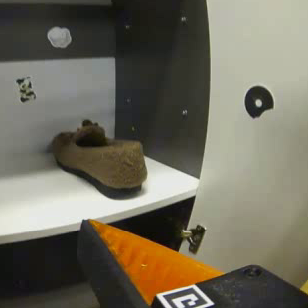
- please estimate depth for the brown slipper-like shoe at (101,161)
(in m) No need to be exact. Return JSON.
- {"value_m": 0.42}
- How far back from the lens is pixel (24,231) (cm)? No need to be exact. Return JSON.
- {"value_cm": 32}
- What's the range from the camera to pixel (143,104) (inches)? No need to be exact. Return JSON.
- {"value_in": 23}
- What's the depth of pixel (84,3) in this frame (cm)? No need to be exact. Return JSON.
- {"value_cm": 55}
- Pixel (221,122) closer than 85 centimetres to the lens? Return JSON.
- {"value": true}
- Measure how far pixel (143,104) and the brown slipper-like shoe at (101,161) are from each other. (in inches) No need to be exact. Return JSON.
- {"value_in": 8}
